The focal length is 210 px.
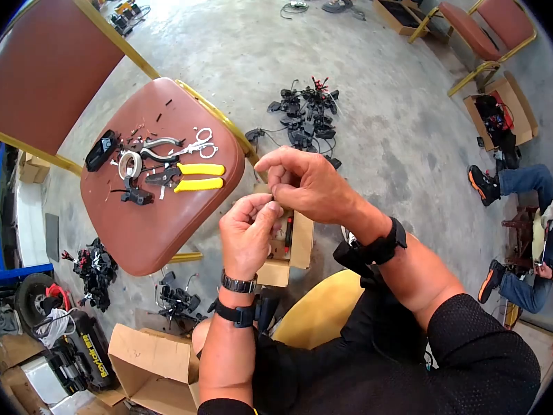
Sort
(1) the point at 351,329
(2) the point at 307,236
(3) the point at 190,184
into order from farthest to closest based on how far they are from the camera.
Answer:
(2) the point at 307,236 → (1) the point at 351,329 → (3) the point at 190,184

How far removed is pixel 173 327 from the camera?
2.463ft

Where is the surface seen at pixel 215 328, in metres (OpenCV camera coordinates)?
(-0.092, 0.181, 0.273)

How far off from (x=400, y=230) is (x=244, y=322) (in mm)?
258

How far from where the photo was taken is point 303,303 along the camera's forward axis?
1.765 feet

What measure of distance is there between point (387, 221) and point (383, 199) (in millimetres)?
618

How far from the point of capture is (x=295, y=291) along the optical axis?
0.78m

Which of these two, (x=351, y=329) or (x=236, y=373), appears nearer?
(x=236, y=373)

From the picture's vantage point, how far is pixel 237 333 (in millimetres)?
272

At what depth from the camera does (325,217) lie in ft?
0.83

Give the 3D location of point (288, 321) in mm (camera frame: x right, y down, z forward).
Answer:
(34, 314, 528)

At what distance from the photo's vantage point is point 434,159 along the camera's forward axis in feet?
2.58

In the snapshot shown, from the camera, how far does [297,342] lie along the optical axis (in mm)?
485

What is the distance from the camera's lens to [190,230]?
37.6 cm

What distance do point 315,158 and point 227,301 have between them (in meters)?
0.23

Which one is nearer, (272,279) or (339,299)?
(339,299)

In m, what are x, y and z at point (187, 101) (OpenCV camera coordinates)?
(-0.185, -0.221, 0.376)

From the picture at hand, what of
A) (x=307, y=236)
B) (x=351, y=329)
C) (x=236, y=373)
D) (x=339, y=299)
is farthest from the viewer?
(x=307, y=236)

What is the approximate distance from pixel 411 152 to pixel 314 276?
693 millimetres

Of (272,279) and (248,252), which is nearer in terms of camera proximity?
(248,252)

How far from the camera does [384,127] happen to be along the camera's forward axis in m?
0.81

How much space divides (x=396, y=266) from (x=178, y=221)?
366 mm

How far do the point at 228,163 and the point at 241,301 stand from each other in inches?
9.07
